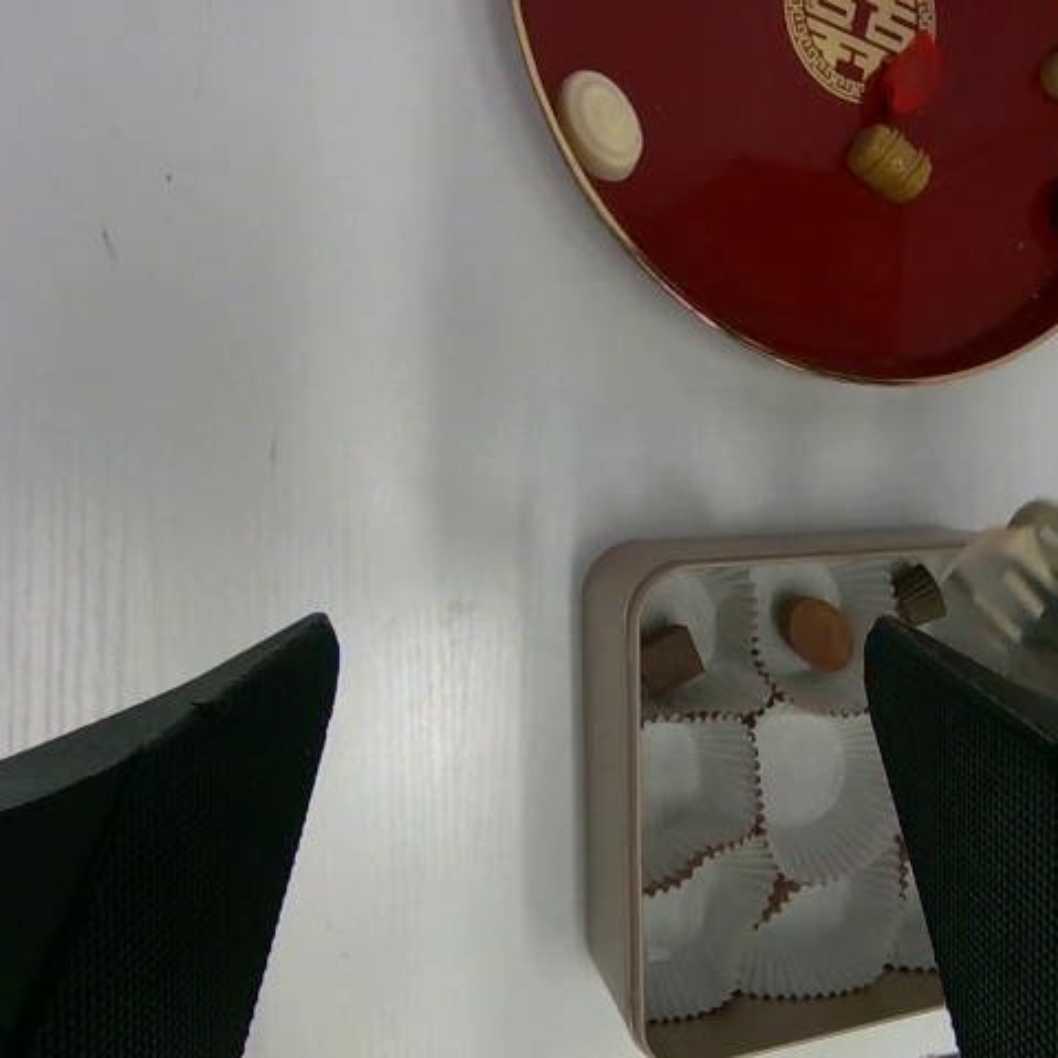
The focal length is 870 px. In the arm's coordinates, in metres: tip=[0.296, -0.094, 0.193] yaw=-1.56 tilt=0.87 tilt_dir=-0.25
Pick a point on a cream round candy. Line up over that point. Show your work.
Cream round candy: pixel (600, 124)
Going straight down, the gripper lands at: (458, 561)
Offset right in the image ≈ 0.047 m
Offset up in the image ≈ 0.156 m
Image right, in the arm's axes = (cos(yaw), sin(yaw)) = (cos(-1.56), sin(-1.56)) = (0.011, -1.000)
Image up, in the arm's axes = (-sin(yaw), cos(yaw)) = (1.000, 0.011)
Move = offset right · image right + offset up · image up = 0.047 · (0.011, -1.000) + 0.156 · (1.000, 0.011) = (0.157, -0.045) m
Target = tip + move = (0.296, -0.094) + (0.157, -0.045) = (0.453, -0.139) m
Distance to move = √(0.157² + (-0.045)²) = 0.163 m
Already lined up (within 0.02 m)? 0.163 ≥ 0.02, so no
